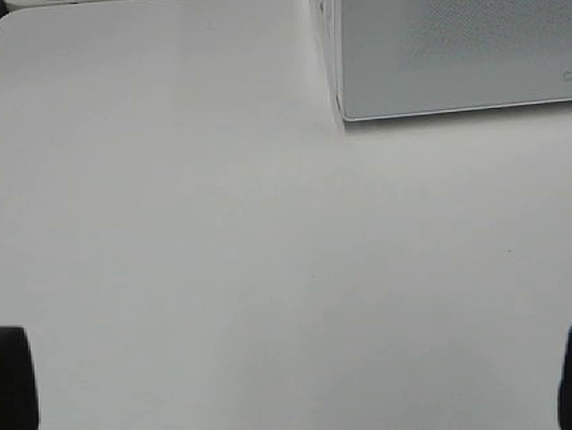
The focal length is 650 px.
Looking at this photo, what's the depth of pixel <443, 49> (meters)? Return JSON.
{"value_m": 0.461}
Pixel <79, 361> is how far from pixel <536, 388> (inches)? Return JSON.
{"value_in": 10.8}
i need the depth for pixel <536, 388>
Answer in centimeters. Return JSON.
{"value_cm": 37.5}
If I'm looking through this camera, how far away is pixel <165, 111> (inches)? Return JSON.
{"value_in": 22.1}
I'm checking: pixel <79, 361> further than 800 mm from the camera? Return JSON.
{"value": false}
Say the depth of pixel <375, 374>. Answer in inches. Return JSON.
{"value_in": 15.4}
